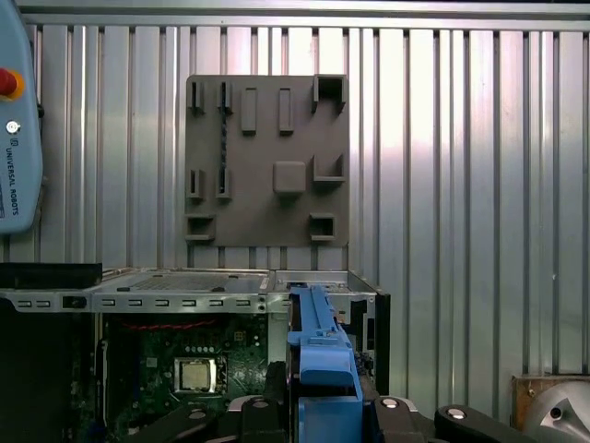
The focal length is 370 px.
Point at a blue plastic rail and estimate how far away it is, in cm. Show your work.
Pixel: (320, 347)
Edges: (300, 368), (354, 362)
Apparent span = √((354 − 300)² + (368 − 362)²) = 54 px
True span ≈ 1.9 cm
Distance = focal length × true span ÷ apparent span = 370 × 1.9 ÷ 54 = 13.0 cm
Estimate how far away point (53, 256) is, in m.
0.461
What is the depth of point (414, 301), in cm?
46.9
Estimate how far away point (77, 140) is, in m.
0.464
